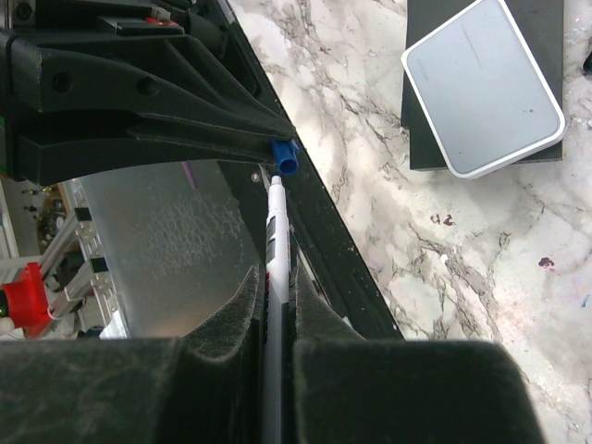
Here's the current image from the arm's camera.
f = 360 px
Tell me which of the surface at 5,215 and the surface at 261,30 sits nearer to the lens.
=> surface at 261,30
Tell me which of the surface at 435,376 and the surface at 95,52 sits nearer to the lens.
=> surface at 435,376
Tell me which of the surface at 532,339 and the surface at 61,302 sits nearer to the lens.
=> surface at 532,339
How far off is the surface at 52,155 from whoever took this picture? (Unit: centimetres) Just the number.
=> 14.1
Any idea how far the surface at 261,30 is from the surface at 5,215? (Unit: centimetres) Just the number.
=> 211.0
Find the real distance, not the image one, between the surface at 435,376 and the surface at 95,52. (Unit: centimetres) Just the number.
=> 16.8
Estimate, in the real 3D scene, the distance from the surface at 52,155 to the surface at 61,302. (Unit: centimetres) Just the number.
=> 81.2
